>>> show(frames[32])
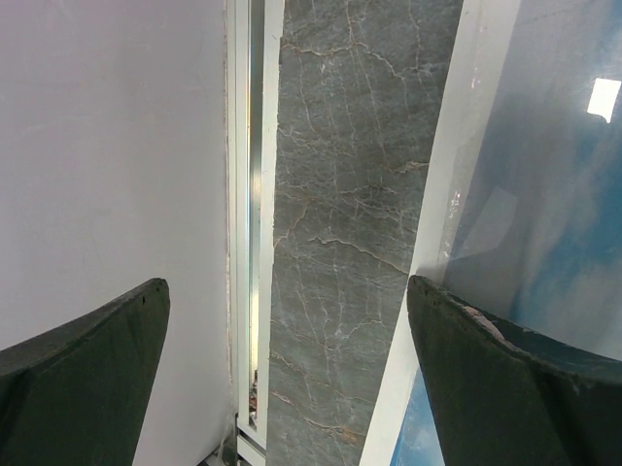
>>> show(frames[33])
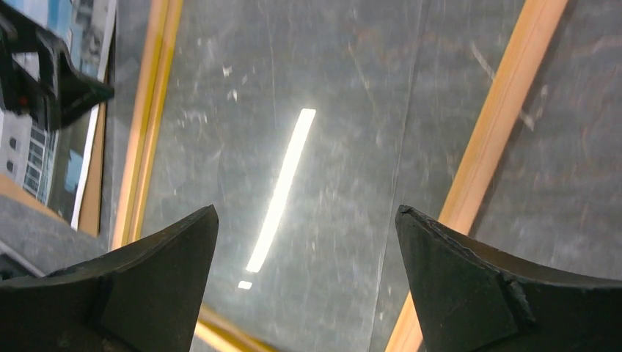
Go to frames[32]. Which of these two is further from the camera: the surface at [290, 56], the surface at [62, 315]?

the surface at [62, 315]

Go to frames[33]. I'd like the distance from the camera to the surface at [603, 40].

7.4 in

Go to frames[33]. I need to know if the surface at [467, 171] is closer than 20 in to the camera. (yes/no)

yes

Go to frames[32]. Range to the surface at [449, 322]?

4.4 in

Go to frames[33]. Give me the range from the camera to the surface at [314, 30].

10.4 in

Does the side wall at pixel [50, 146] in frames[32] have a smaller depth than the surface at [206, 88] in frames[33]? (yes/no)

yes

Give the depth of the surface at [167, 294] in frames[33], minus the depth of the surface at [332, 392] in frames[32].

-4.0 in

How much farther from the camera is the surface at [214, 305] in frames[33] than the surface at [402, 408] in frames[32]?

6.3 in

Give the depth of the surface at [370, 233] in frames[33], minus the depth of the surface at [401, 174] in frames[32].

4.6 in

